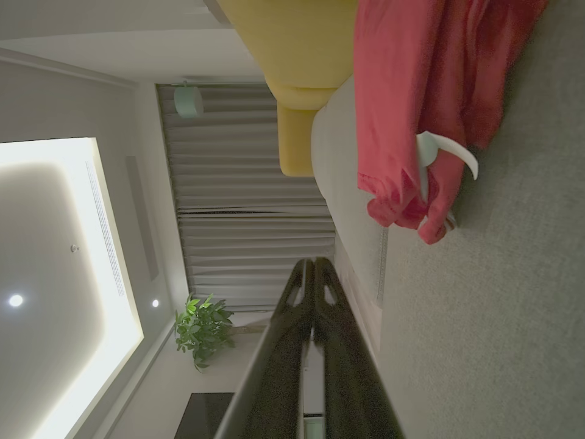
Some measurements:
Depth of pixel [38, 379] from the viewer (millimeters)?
Depth: 1866 mm.

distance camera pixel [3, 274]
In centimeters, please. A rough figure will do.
I'd estimate 171 cm.

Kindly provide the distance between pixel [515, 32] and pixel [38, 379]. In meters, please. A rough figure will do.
approx 2.68 m

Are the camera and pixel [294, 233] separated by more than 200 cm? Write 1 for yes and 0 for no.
1

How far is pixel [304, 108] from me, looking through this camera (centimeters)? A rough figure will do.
Maybe 232 cm.

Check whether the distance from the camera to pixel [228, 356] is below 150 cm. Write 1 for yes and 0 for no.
0

